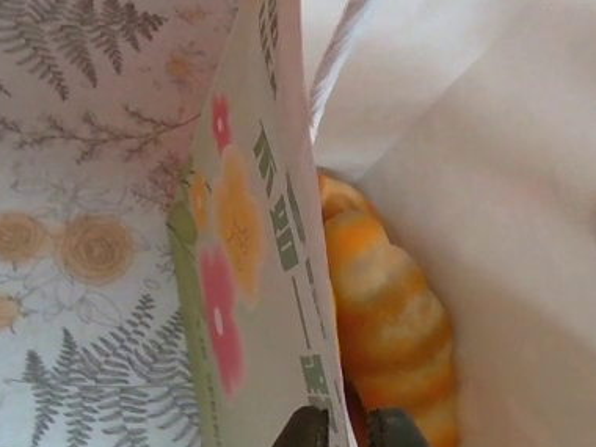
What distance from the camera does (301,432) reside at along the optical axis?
8.1cm

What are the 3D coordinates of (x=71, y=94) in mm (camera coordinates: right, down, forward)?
(-132, -75, 368)

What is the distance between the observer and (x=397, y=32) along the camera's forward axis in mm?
209

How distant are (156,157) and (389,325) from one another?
18.3 cm

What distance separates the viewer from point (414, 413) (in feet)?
0.906

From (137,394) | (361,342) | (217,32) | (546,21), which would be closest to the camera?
(546,21)

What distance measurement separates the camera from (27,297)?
1.062 feet

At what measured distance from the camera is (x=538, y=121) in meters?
0.228

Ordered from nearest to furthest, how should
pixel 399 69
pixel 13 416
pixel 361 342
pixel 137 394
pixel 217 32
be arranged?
pixel 399 69, pixel 361 342, pixel 13 416, pixel 137 394, pixel 217 32

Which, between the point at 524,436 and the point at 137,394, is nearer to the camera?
the point at 524,436

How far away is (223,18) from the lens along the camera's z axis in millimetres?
422

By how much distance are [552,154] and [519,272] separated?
0.054 metres

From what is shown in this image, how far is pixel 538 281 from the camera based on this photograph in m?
0.245

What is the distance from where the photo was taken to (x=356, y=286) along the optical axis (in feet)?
0.890

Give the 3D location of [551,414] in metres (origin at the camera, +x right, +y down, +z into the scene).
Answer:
(0.104, 0.078, 0.243)

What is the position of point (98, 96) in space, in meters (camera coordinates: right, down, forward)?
(-0.119, -0.076, 0.373)

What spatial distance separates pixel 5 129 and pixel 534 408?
0.307 meters

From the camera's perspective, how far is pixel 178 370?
0.337 m

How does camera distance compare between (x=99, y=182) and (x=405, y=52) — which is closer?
(x=405, y=52)

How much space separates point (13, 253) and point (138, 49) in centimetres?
14.9

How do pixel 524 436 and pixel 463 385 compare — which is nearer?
pixel 524 436

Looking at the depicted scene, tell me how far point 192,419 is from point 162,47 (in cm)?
23.0

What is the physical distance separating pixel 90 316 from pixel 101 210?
0.195ft
